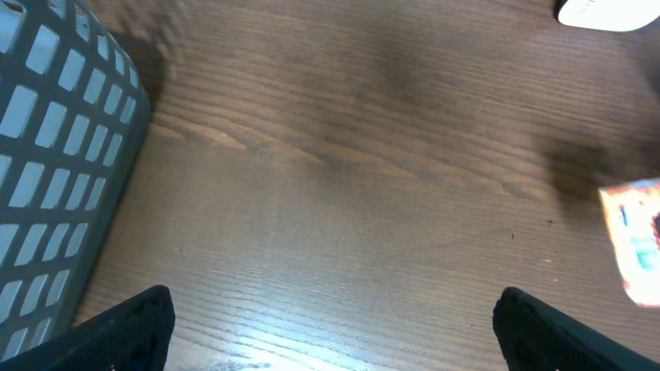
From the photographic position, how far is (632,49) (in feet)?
1.109

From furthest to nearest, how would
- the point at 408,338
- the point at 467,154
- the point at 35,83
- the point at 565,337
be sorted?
the point at 467,154 > the point at 408,338 > the point at 35,83 > the point at 565,337

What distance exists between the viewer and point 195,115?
0.331m

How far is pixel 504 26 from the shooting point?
13.49 inches

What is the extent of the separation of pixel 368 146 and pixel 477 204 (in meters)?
0.116

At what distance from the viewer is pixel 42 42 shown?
7.02 inches

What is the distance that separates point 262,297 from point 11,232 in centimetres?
18.1

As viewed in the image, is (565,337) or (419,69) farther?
(419,69)

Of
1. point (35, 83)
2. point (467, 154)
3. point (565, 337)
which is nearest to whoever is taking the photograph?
point (565, 337)

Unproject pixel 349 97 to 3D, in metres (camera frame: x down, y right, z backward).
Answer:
(-0.086, 0.019, -0.332)

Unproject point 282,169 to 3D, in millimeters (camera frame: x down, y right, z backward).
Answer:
(-15, -45, -322)

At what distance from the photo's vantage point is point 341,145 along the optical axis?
325mm

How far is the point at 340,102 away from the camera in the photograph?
0.332 metres

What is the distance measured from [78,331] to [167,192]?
0.893ft

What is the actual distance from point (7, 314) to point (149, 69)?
23.5 cm

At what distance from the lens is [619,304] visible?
0.989 ft

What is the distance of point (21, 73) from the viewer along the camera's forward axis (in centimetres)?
17.0

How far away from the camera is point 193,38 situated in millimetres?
343

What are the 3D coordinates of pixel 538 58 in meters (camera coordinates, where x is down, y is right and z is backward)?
(-0.128, 0.210, -0.337)

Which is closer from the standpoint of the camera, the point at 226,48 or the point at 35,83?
the point at 35,83

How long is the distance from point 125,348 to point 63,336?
0.015m

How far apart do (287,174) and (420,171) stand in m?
0.126

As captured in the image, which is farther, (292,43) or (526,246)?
(292,43)
